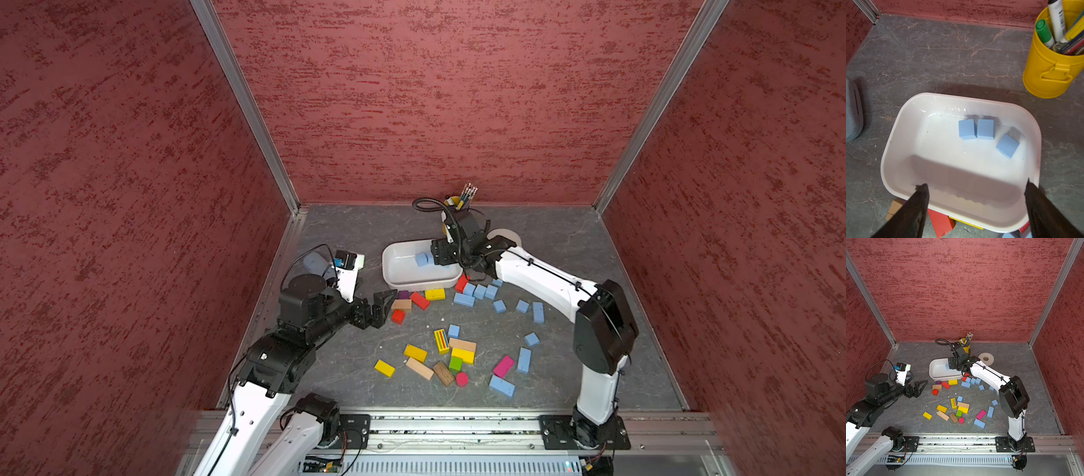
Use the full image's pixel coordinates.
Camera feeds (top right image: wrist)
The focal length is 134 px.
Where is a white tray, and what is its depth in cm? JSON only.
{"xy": [931, 165], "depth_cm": 26.8}
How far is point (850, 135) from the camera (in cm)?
30.0
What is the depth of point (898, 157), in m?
0.245
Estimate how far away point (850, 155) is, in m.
0.313
